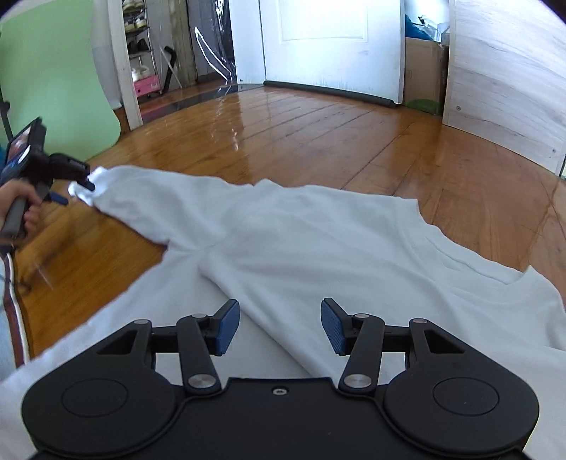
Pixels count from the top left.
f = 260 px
Operator: Of the white T-shirt near (300, 240) and the wooden floor near (318, 134), which sits deeper in the scene?
a: the wooden floor
b: the white T-shirt
Robot: a
Operator: Depth comparison between the white door near (332, 42) and the spot at (261, 213): which is farther?
a: the white door near (332, 42)
b: the spot at (261, 213)
Robot: a
Operator: Report the depth value at the spot at (119, 202).
a: 0.670 meters
b: 0.239 meters
c: 1.123 meters
d: 0.400 meters
Robot: d
Operator: How far is the spot at (307, 199) from where the picture was taken?
a: 0.622 meters
b: 0.181 meters
c: 0.335 meters
d: 1.156 meters
Robot: c
Operator: Which of the spot at (463, 102) or the spot at (368, 210) is the shorter distance from the camera?
a: the spot at (368, 210)
b: the spot at (463, 102)
Robot: a
Operator: How far apart, point to point, are the wooden floor near (318, 134) and the white door near (332, 42)?
a: 1.521 meters
b: 2.413 meters
c: 0.605 meters
d: 0.959 meters
Robot: c
Operator: How far is the white T-shirt near (300, 240) away from the spot at (261, 213)?
a: 0.074 meters
b: 0.121 meters
c: 0.197 meters
d: 0.045 meters
Robot: a
